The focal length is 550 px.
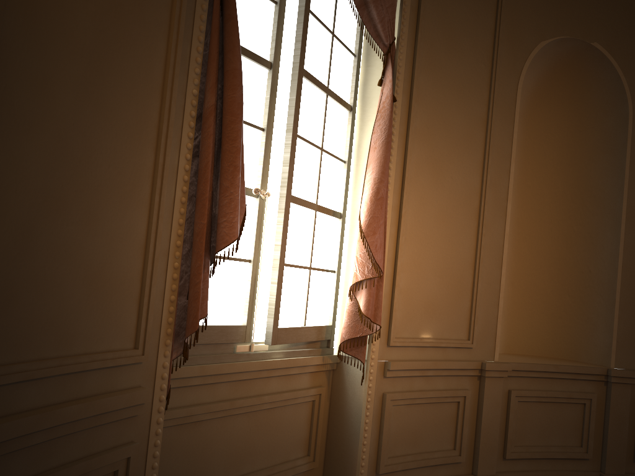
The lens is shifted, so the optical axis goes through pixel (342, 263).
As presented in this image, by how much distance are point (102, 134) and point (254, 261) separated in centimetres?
111

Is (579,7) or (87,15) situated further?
(579,7)

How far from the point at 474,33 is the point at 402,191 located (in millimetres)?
1189

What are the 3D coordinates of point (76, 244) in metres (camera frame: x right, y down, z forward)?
(-0.74, -0.05, 1.53)

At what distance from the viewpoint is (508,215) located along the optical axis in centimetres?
360

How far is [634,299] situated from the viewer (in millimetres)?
3869

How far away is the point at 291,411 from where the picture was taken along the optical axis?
2902mm

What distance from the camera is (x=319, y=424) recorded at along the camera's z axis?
10.0 feet

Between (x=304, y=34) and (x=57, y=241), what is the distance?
65.4 inches

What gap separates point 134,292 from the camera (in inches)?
69.8

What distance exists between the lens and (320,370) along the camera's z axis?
121 inches

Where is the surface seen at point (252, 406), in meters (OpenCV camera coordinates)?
(-0.44, 0.69, 2.64)

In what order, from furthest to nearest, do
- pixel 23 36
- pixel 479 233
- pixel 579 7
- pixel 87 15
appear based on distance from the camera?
pixel 579 7
pixel 479 233
pixel 87 15
pixel 23 36

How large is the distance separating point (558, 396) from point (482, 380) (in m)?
0.62

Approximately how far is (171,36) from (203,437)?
164 centimetres

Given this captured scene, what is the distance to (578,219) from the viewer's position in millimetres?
4144

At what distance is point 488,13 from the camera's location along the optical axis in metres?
3.51

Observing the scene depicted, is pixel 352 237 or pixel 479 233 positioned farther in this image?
pixel 479 233

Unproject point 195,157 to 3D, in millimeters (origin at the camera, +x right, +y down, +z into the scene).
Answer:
(-556, -399, 2076)

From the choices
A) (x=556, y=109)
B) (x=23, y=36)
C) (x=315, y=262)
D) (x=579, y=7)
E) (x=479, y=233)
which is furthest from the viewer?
(x=556, y=109)

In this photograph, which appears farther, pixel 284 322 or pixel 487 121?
pixel 487 121

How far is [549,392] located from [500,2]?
2.57 m

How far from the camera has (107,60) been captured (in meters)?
1.59
